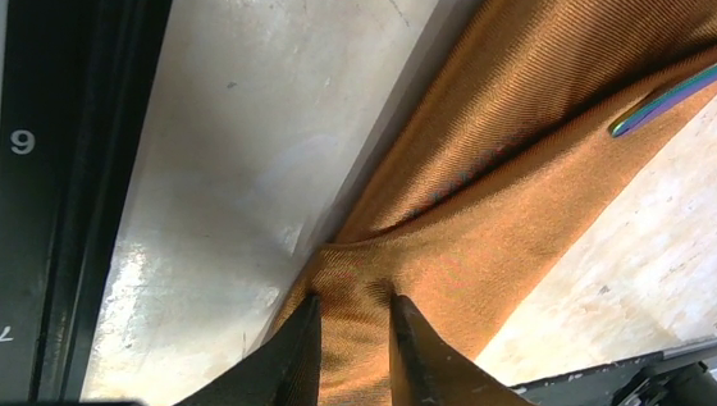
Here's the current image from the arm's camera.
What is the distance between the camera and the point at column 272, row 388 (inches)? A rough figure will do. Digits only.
3

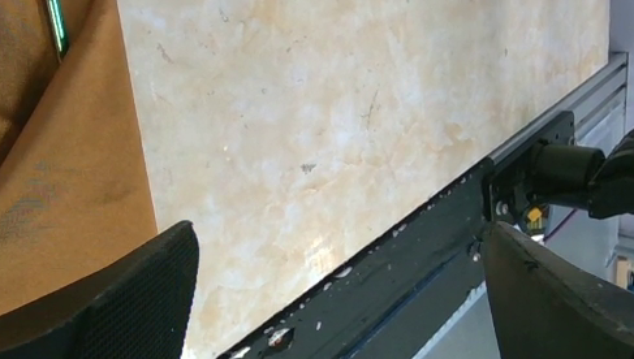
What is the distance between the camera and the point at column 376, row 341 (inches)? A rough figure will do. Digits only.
17

